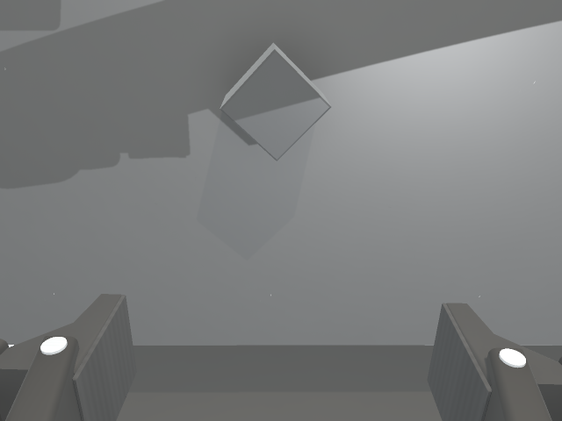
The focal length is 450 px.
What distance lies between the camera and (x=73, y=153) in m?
0.356

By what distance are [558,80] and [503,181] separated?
0.086 m

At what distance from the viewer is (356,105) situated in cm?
34.7

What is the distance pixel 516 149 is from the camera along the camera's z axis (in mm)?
366

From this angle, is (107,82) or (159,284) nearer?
(107,82)

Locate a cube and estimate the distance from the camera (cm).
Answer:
(275, 103), 29.3 cm

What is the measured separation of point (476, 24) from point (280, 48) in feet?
0.466

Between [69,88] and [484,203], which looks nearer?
[69,88]

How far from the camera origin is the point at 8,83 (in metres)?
0.332

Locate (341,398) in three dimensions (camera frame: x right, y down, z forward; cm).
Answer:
(7.0, 22.0, 52.7)

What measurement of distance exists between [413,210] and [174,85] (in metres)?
0.219

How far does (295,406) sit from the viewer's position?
0.515m

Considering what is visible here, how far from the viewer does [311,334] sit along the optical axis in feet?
1.440

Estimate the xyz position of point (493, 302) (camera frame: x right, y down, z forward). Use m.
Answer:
(0.202, 0.087, 0.429)

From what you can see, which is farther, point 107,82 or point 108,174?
point 108,174

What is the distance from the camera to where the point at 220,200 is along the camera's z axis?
14.83 inches

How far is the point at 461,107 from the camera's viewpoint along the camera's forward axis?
1.149 feet

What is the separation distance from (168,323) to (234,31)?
268mm
